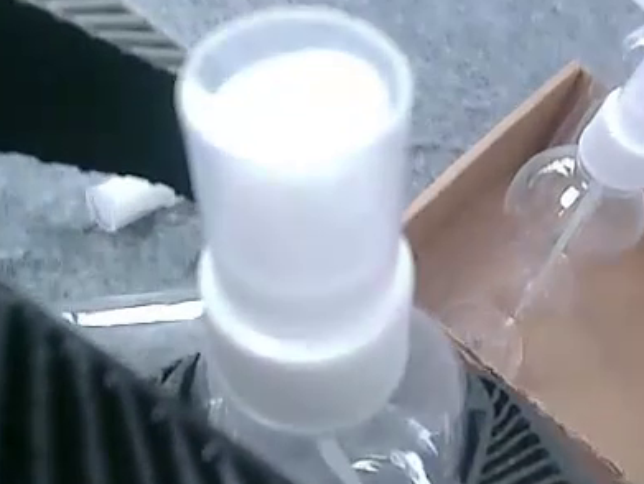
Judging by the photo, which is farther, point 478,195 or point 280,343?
point 478,195

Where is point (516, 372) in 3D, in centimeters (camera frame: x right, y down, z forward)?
(7.7, 5.2, 29.1)

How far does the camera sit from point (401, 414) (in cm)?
10.4

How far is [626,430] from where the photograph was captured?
28.3cm

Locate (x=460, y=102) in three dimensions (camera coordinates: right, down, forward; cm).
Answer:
(6.9, -7.0, 36.8)

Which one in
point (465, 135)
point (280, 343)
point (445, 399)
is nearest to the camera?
point (280, 343)

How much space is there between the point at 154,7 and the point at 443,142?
151 millimetres

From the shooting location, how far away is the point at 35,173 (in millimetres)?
284

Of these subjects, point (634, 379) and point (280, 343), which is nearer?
point (280, 343)

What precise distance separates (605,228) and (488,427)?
0.14 m

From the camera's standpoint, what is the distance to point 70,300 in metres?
0.26

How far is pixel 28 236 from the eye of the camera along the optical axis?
0.27m

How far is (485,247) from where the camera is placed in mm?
322

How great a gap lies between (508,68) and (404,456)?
12.85 inches

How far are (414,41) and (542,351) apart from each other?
18.0 cm

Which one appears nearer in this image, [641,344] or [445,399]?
[445,399]

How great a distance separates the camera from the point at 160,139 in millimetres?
99

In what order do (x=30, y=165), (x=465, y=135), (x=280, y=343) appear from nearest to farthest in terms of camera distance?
(x=280, y=343) < (x=30, y=165) < (x=465, y=135)

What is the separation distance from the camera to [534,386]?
0.935 feet

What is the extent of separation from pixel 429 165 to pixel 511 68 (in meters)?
0.10

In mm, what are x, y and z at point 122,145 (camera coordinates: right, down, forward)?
(-26, -13, 99)

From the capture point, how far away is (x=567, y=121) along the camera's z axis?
32.3 centimetres

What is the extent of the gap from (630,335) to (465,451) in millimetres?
227
